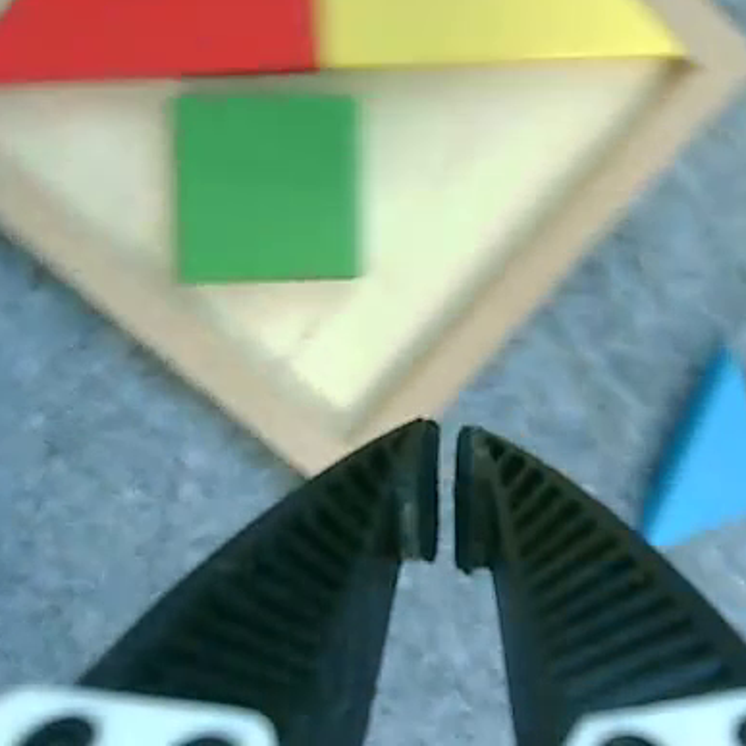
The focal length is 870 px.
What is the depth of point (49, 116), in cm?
16.5
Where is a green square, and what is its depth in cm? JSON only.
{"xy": [266, 195], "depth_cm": 16.5}
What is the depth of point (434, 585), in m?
0.188
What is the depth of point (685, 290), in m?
0.182
